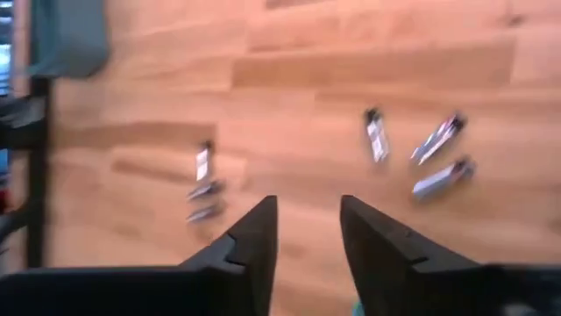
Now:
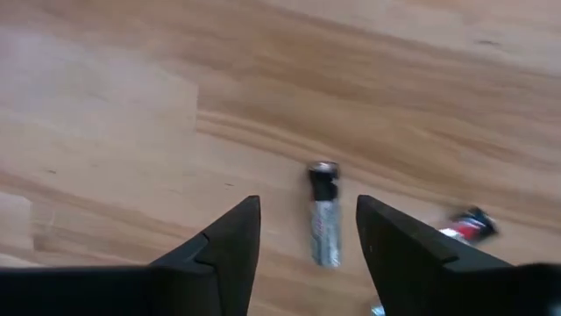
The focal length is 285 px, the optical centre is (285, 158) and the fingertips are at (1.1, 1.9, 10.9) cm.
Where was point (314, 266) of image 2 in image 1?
[374, 166]
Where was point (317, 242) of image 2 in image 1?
[372, 150]
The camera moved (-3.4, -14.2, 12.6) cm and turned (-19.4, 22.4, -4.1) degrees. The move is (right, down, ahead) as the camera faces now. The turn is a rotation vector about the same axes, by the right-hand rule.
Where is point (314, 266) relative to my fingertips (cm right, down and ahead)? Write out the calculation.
Same point in image 1: (374, 166)
Lens distortion: small
Corrected for the turn = (374, 166) rotated by (19.4, -22.4, 4.1) degrees = (263, 70)
Parallax in y = 70 - 266 = -196 px
Pixels from centre = 70 - 158 = -88 px
Depth = (focal length * move down - pixels from centre * move ahead) / parallax = (285 * (-14.2) - (-88) * 12.6) / (-196) = (-4047 - (-1108.8)) / (-196) = -2938.2 / (-196) = 15.0 cm
Right of the camera = (x - centre x) * depth / focal length = (314 - 285) * 15.0 / 285 = 1.5 cm
Down from the camera = (y - centre y) * depth / focal length = (266 - 158) * 15.0 / 285 = 5.7 cm
Offset = (right, down, depth) - fingertips = (1.5, 5.7, 15.0) - (1.1, 1.9, 10.9) = (0.4, 3.8, 4.1) cm
Is that point where the fingertips would close? no
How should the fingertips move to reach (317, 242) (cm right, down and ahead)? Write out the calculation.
Same point in image 1: (372, 150)
Lens distortion: small
Corrected for the turn = (372, 150) rotated by (19.4, -22.4, 4.1) degrees = (263, 52)
Parallax in y = 52 - 242 = -190 px
Pixels from centre = 52 - 158 = -106 px
Depth = (focal length * move down - pixels from centre * move ahead) / parallax = (285 * (-14.2) - (-106) * 12.6) / (-190) = (-4047 - (-1335.6)) / (-190) = -2711.4 / (-190) = 14.3 cm
Right of the camera = (x - centre x) * depth / focal length = (317 - 285) * 14.3 / 285 = 1.6 cm
Down from the camera = (y - centre y) * depth / focal length = (242 - 158) * 14.3 / 285 = 4.2 cm
Offset = (right, down, depth) - fingertips = (1.6, 4.2, 14.3) - (1.1, 1.9, 10.9) = (0.5, 2.3, 3.4) cm
Is that point where the fingertips would close? no
